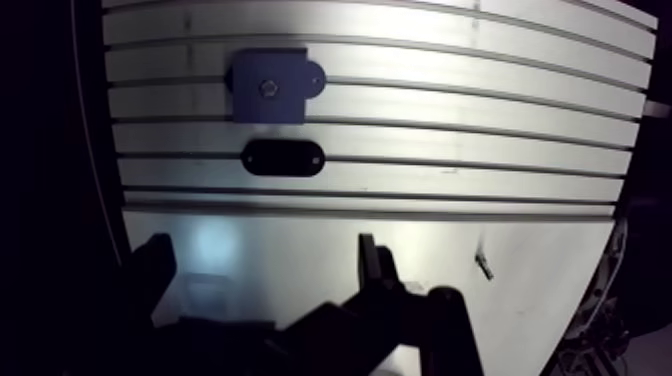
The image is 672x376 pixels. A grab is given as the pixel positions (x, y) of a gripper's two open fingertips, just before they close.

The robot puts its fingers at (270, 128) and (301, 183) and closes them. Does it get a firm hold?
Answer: No

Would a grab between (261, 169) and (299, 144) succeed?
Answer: No

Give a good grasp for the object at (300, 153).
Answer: [[281, 180], [284, 133]]

